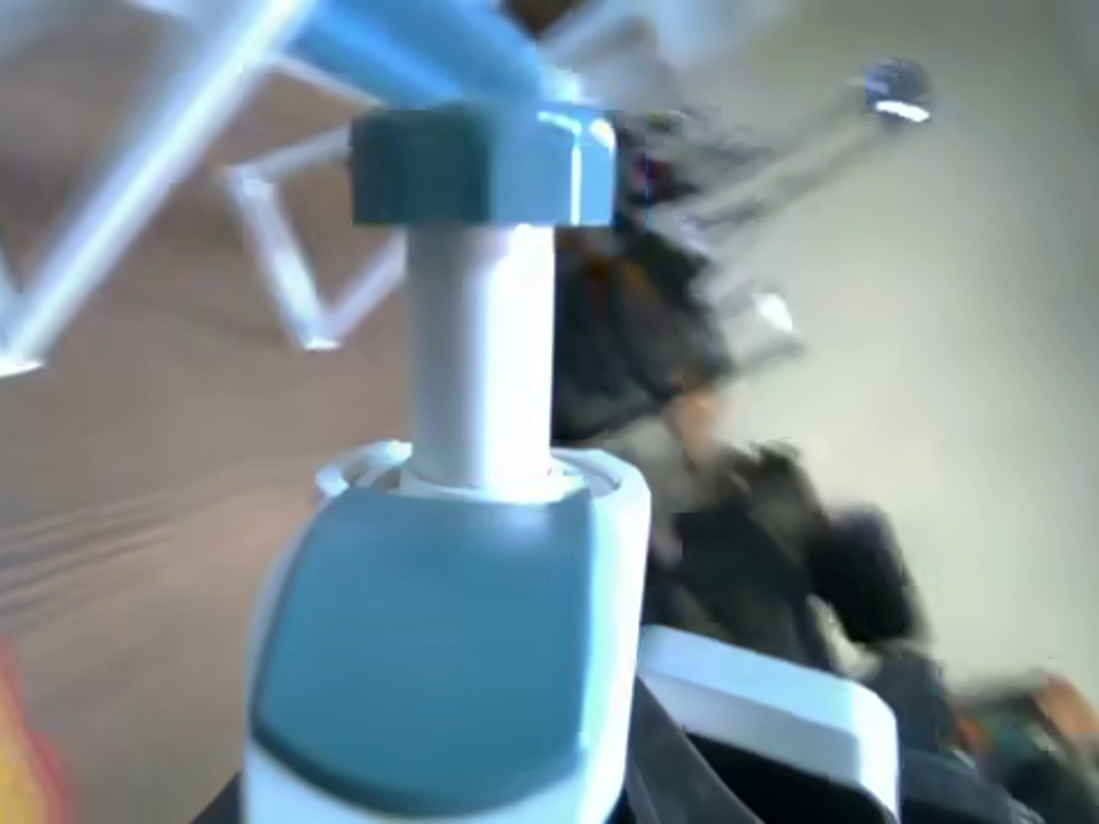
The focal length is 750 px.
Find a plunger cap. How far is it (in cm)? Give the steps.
Pixel: (484, 165)
Endpoints: (483, 104), (483, 223)
Size in the image = 223 - 104 = 119 px
Physical size ~ 1.0 cm
Distance from the camera = focal length * physical size / size in the image = 750 * 1.0 / 119 = 6.3 cm
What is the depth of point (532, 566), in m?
0.07
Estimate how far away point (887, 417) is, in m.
3.69
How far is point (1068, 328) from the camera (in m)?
3.43
